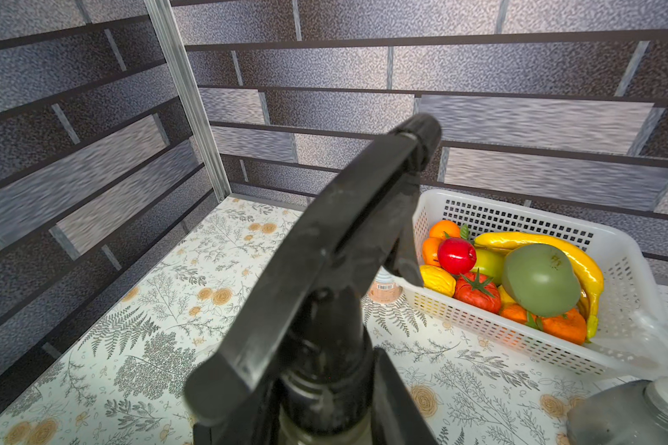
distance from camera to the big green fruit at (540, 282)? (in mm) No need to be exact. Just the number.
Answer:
399
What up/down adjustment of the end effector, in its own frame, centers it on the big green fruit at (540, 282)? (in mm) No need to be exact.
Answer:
down: 184
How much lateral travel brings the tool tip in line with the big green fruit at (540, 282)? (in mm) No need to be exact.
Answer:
right: 303
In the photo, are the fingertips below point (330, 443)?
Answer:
no
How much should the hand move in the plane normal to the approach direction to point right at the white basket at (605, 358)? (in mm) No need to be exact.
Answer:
right: 338; down: 221
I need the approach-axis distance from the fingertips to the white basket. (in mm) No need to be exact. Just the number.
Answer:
168
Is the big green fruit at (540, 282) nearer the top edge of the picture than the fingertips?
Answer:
yes
